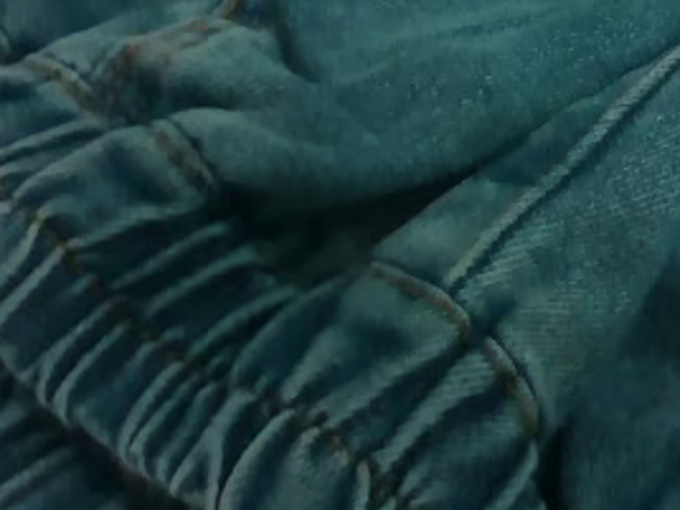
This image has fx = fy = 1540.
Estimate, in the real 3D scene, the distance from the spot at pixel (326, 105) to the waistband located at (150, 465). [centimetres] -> 6.3cm
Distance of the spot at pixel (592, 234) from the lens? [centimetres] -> 23.3cm
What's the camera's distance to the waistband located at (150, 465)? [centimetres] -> 20.7cm
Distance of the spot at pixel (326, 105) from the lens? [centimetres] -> 23.7cm
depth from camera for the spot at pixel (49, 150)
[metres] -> 0.227m
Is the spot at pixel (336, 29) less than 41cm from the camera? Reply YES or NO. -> YES
